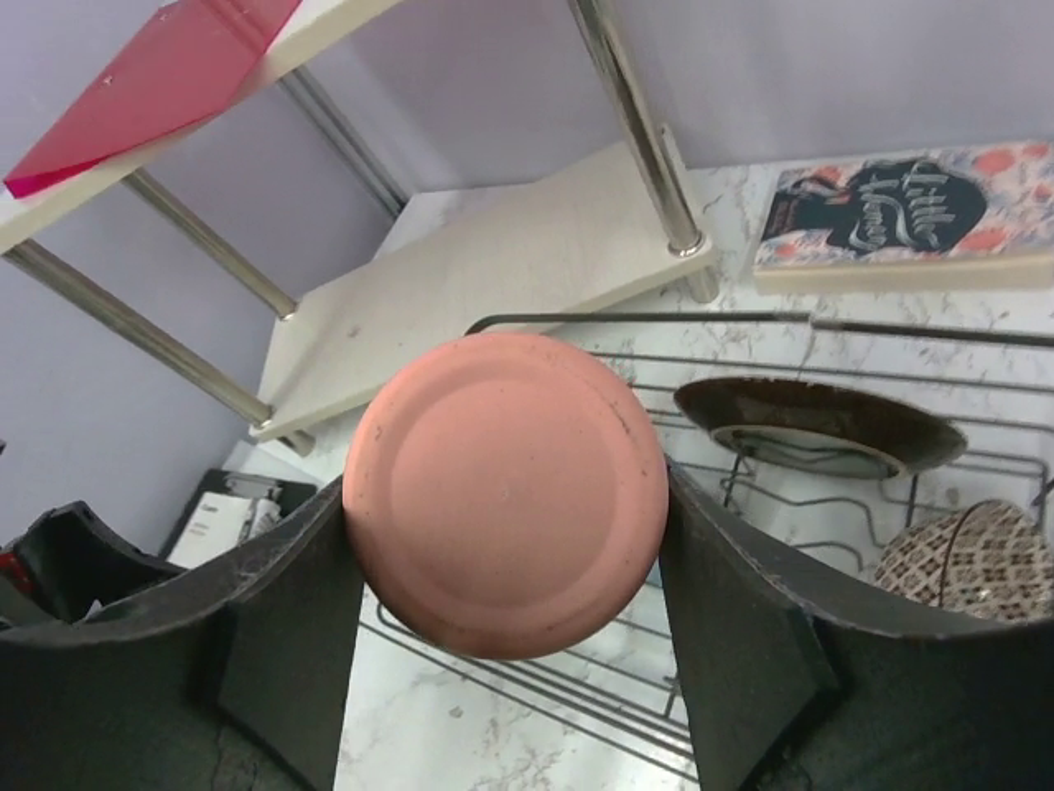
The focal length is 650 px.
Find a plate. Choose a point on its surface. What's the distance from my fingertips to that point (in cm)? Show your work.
Where the fingertips would meet: pixel (515, 487), depth ≈ 14.9 cm
Plate: pixel (506, 493), depth ≈ 11.8 cm
Ahead = object depth - fingertip depth = 11.8 - 14.9 = -3.1 cm
Right of the fingertips ≈ -0.1 cm
Down from the fingertips ≈ -0.3 cm
Straight-line distance = √(ahead² + right² + down²) = √((-3.1)² + (-0.1)² + (-0.3)²) = 3.1 cm
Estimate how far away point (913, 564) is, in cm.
28.4
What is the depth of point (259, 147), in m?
0.79
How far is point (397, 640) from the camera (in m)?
0.53
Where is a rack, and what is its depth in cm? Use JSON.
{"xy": [610, 688], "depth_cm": 43.4}
